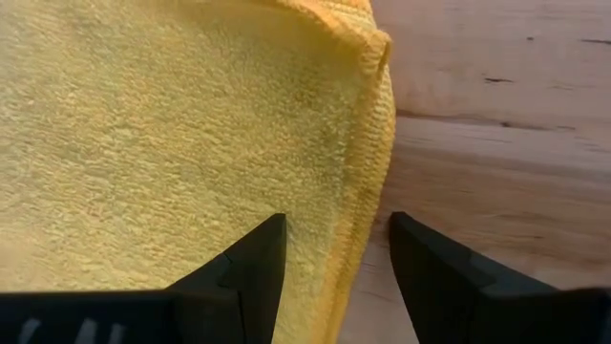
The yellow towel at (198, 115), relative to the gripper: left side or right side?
left
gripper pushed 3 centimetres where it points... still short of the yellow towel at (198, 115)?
no
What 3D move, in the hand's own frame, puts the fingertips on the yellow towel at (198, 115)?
left: 4.9 centimetres, up: 3.7 centimetres, forward: 1.1 centimetres
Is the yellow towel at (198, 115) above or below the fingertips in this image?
above
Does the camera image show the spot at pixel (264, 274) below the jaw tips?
yes
